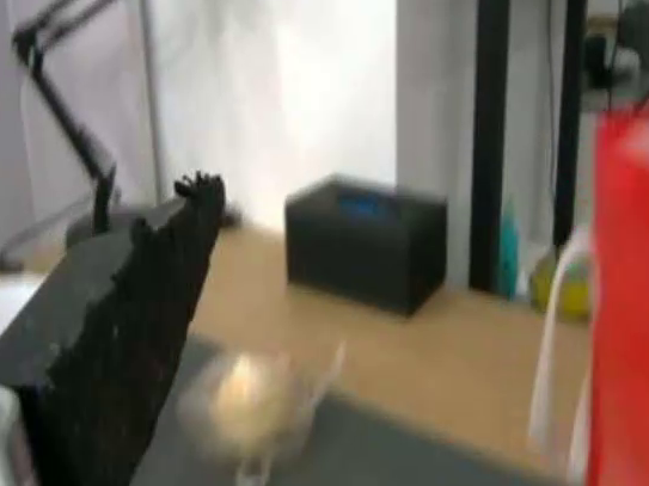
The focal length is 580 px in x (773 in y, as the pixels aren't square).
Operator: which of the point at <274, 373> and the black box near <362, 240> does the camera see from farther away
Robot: the black box near <362, 240>
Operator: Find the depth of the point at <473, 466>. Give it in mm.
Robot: 540mm
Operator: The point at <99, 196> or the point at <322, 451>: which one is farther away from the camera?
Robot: the point at <99, 196>
